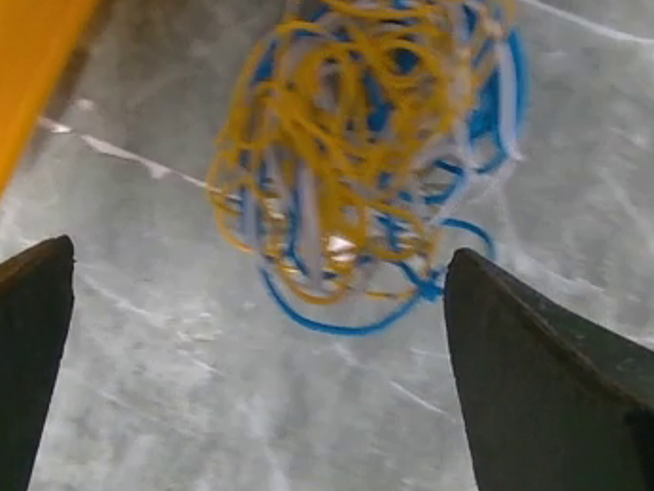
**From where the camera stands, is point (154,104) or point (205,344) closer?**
point (154,104)

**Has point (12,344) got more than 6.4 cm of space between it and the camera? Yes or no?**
yes

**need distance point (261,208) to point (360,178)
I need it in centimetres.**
2.8 cm

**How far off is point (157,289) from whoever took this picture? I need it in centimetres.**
20.5 cm

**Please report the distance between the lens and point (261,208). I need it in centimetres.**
19.9 cm

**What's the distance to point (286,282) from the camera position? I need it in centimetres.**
21.0 cm

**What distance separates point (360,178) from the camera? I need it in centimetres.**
19.8 cm

